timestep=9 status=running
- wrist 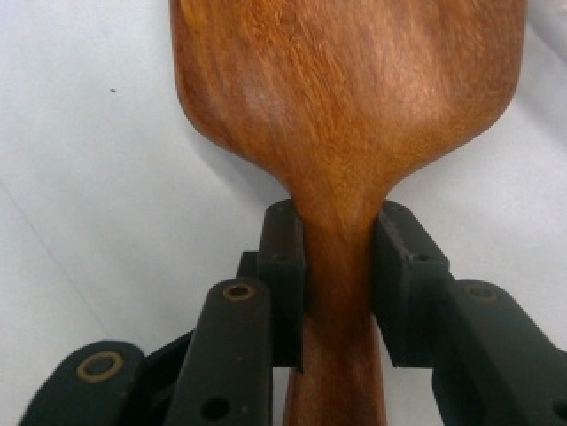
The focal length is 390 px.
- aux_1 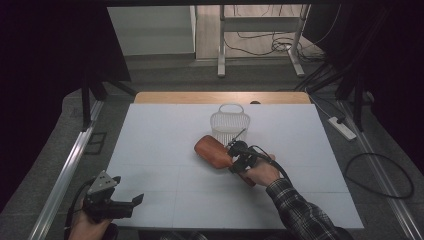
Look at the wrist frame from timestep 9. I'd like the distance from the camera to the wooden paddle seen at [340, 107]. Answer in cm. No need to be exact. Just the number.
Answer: 8
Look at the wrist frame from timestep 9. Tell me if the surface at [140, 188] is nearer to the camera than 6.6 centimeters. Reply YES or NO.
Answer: NO
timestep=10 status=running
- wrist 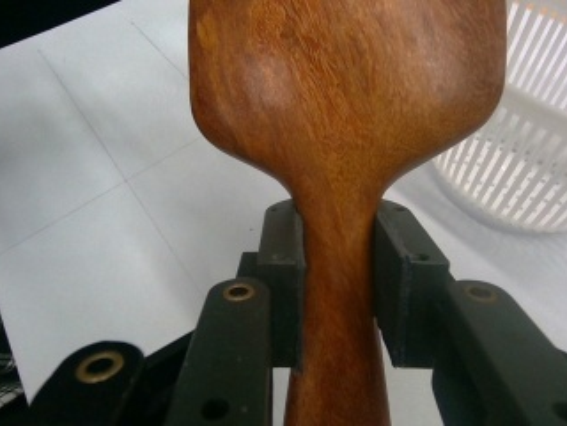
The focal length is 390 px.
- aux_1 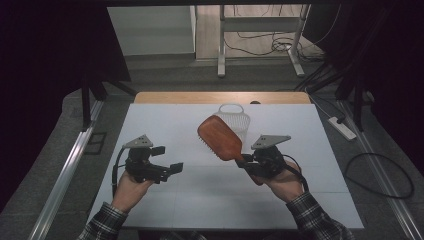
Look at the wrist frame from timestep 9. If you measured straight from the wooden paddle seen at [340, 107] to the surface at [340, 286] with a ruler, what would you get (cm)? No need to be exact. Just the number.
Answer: 4
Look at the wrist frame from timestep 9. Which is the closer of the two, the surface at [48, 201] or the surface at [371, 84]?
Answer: surface at [371, 84]
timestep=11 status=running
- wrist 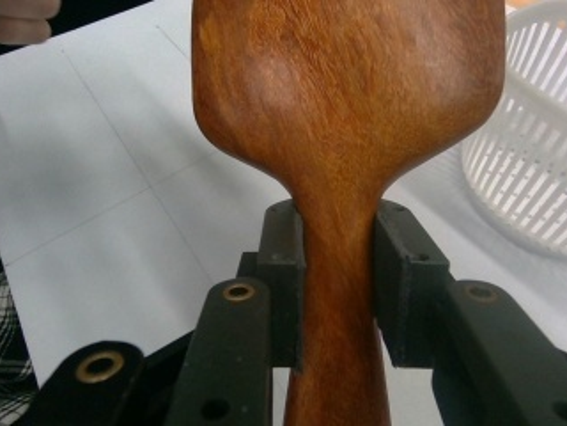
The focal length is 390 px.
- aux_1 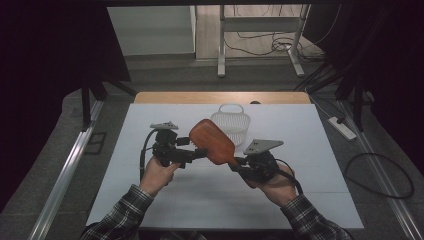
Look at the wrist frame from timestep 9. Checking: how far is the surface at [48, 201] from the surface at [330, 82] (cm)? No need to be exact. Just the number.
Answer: 11
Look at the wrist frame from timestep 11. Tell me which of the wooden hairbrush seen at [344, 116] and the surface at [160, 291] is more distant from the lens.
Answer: surface at [160, 291]
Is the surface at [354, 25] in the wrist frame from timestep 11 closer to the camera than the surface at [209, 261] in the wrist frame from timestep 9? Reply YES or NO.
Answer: YES
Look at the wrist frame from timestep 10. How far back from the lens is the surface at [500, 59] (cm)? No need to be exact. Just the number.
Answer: 8
